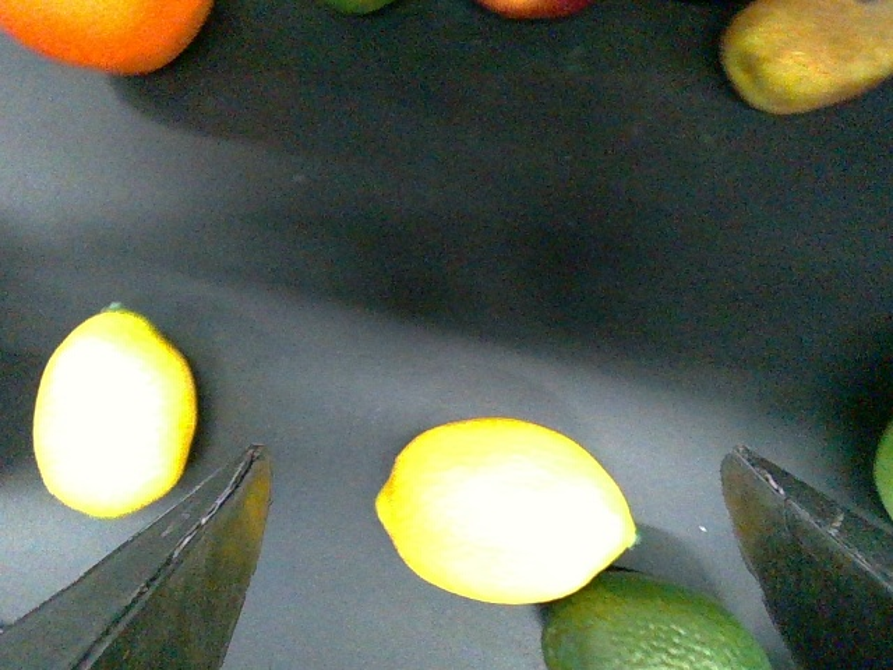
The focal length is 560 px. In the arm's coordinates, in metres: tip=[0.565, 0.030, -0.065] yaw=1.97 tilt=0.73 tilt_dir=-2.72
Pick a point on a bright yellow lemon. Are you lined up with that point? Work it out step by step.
Bright yellow lemon: pixel (503, 510)
Where the gripper would land if lowered vertically: (472, 462)
Error right in the picture ≈ 0.010 m
Error up in the picture ≈ -0.015 m
Picture right, in the arm's axes = (cos(yaw), sin(yaw)) = (cos(1.97), sin(1.97)) = (-0.389, 0.921)
Picture up, in the arm's axes = (-sin(yaw), cos(yaw)) = (-0.921, -0.389)
Move = error right × picture right + error up × picture up = 0.010 × (-0.389, 0.921) + (-0.015) × (-0.921, -0.389) = (0.010, 0.015) m
Target = tip + move = (0.565, 0.030) + (0.010, 0.015) = (0.575, 0.045) m
Distance to move = √(0.010² + 0.015²) = 0.018 m
Lined up (within 0.02 m)? 0.018 < 0.02, so yes
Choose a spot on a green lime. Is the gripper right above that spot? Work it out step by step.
Green lime: pixel (649, 630)
Where the gripper would land if lowered vertically: (472, 462)
Error right in the picture ≈ 0.062 m
Error up in the picture ≈ -0.056 m
Picture right, in the arm's axes = (cos(yaw), sin(yaw)) = (cos(1.97), sin(1.97)) = (-0.389, 0.921)
Picture up, in the arm's axes = (-sin(yaw), cos(yaw)) = (-0.921, -0.389)
Move = error right × picture right + error up × picture up = 0.062 × (-0.389, 0.921) + (-0.056) × (-0.921, -0.389) = (0.027, 0.079) m
Target = tip + move = (0.565, 0.030) + (0.027, 0.079) = (0.592, 0.109) m
Distance to move = √(0.027² + 0.079²) = 0.083 m
Lined up (within 0.02 m)? 0.083 ≥ 0.02, so no
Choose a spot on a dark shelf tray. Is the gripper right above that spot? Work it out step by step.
Dark shelf tray: pixel (461, 267)
Where the gripper would land if lowered vertically: (472, 462)
Error right in the picture ≈ -0.005 m
Error up in the picture ≈ 0.084 m
Picture right, in the arm's axes = (cos(yaw), sin(yaw)) = (cos(1.97), sin(1.97)) = (-0.389, 0.921)
Picture up, in the arm's axes = (-sin(yaw), cos(yaw)) = (-0.921, -0.389)
Move = error right × picture right + error up × picture up = -0.005 × (-0.389, 0.921) + 0.084 × (-0.921, -0.389) = (-0.075, -0.037) m
Target = tip + move = (0.565, 0.030) + (-0.075, -0.037) = (0.490, -0.007) m
Distance to move = √((-0.075)² + (-0.037)²) = 0.084 m
Lined up (within 0.02 m)? 0.084 ≥ 0.02, so no
